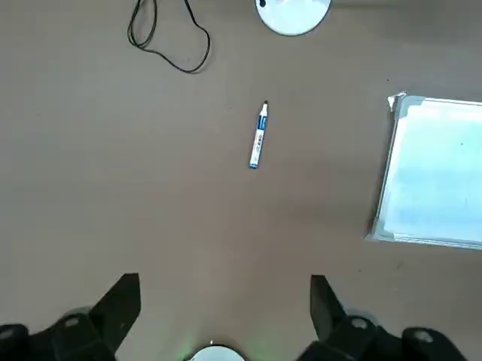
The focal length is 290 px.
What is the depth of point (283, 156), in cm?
60.2
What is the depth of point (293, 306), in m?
0.668
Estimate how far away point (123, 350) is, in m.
0.716
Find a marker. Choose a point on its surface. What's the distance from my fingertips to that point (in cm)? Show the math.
Where the fingertips would meet: pixel (226, 279), depth ≈ 15.6 cm
Marker: pixel (263, 114), depth ≈ 58.1 cm
Ahead = object depth - fingertip depth = 58.1 - 15.6 = 42.5 cm
Right of the fingertips ≈ 5.1 cm
Down from the fingertips ≈ -19.0 cm
Straight-line distance = √(ahead² + right² + down²) = √(42.5² + 5.1² + (-19.0)²) = 46.8 cm
